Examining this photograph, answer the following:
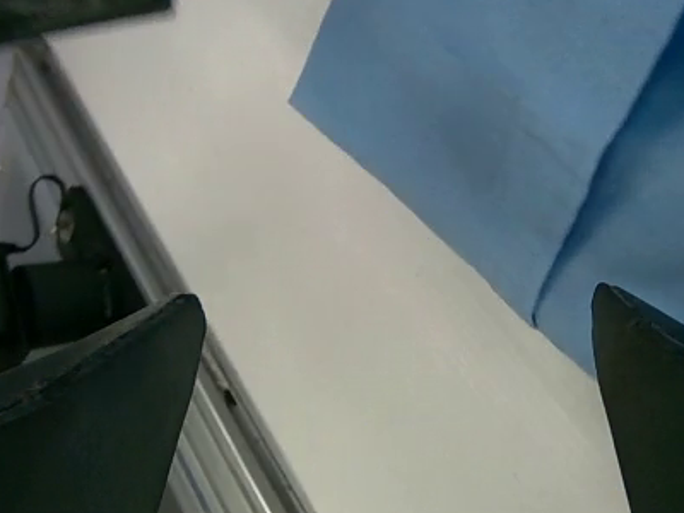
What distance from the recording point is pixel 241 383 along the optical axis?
0.427 meters

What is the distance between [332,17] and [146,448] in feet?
0.733

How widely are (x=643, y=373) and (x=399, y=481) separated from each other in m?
0.231

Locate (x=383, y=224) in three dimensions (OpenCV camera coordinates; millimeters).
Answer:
(20, -15, 315)

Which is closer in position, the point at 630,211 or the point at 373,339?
the point at 630,211

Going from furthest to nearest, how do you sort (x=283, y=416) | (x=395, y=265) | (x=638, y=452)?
(x=283, y=416), (x=395, y=265), (x=638, y=452)

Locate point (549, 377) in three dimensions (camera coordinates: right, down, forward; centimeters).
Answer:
(7.9, 4.6, 25.3)

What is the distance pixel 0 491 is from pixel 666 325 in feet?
0.323

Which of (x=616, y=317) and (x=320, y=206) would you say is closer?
(x=616, y=317)

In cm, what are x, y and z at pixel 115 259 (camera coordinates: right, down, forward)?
(-16.5, 0.1, 52.0)

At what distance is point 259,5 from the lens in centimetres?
37.7

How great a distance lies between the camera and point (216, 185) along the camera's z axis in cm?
42.9

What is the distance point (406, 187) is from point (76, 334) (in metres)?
0.326

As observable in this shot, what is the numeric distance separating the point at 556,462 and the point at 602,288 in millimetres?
139

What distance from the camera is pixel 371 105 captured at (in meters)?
0.282

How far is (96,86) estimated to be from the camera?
56.5cm

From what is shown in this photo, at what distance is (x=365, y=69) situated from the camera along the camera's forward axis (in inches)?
11.15

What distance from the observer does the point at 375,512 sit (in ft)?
1.118

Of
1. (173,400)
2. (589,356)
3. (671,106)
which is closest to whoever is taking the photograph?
(173,400)

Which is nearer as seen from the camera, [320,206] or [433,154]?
[433,154]

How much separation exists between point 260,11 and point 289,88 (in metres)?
0.052

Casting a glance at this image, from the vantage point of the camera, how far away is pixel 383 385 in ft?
1.069

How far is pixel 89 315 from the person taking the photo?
1.668 ft
